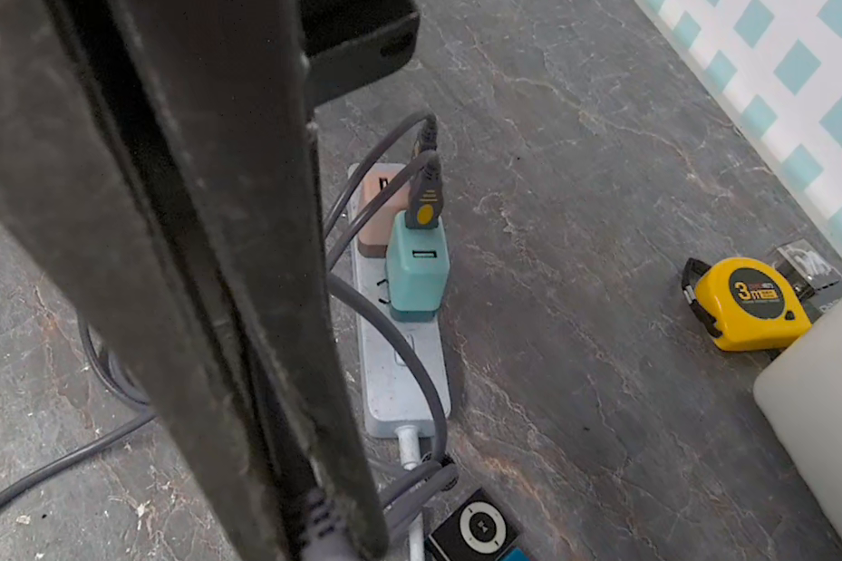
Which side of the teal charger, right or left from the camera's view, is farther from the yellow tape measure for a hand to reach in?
Left.
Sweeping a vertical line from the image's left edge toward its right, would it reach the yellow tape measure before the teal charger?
No.
